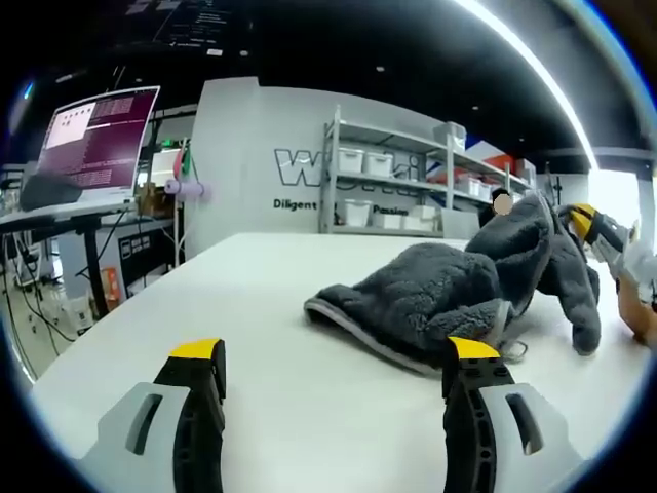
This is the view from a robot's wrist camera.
### How far away from the viewer does the spot at (200, 283) sit? Measure in m.
Looks like 0.28 m.

### Quick one: the spot at (320, 109) or the spot at (363, 175), which is farther out from the camera?
The spot at (320, 109).

### What's the z-distance of the spot at (294, 87) from the camera? Measure in m.
Around 2.33 m.

### If I'm looking through this camera, how far away is the spot at (180, 135)? Measure in m.
2.47 m from the camera.

### How far away does the spot at (311, 231) sit from the point where this was shot? Measure in m.
That's 2.71 m.

### I want to know how far the spot at (294, 87) is from the spot at (363, 175). Measure in m.
They're about 1.65 m apart.

